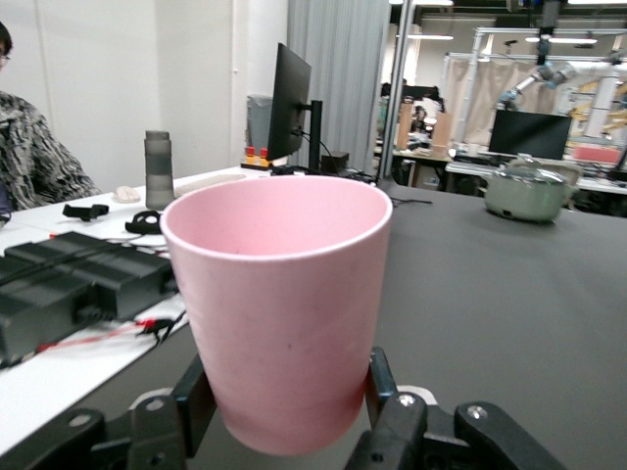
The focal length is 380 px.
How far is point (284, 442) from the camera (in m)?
0.124
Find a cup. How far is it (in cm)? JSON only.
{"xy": [306, 279], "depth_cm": 9.1}
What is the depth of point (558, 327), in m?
0.602
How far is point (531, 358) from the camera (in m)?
0.514
